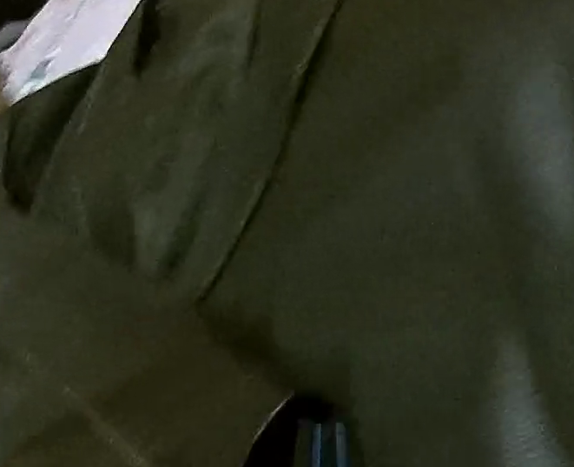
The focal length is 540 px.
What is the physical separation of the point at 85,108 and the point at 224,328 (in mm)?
320

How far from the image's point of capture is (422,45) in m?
0.22

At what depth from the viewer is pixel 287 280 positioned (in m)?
0.22

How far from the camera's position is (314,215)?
0.23 metres

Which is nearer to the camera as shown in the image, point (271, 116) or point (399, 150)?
point (399, 150)

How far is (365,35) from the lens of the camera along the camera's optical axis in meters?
0.25

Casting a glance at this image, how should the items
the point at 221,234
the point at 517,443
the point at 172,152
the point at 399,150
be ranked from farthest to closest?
1. the point at 172,152
2. the point at 221,234
3. the point at 399,150
4. the point at 517,443

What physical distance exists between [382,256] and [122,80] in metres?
0.33

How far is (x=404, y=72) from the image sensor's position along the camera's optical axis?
0.728 feet

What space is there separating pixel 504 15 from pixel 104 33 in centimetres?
54.6

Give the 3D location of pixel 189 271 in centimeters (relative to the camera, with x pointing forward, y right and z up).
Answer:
(27.0, -4.9, -1.9)

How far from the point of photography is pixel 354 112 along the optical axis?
235 mm

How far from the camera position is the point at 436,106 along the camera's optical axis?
0.666 feet

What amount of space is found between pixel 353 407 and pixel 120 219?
0.22 meters

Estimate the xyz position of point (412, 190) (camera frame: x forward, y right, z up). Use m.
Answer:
(0.199, 0.047, 0.017)

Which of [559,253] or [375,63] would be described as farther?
[375,63]

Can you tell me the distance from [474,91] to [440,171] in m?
0.04

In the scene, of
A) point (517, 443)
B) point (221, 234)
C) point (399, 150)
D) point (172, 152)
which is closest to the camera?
point (517, 443)

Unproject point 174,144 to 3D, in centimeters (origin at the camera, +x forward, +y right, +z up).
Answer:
(33.4, -7.2, 5.7)

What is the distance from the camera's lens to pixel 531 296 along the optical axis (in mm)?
153

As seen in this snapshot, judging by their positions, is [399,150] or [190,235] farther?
[190,235]

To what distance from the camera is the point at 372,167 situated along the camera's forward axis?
0.22m
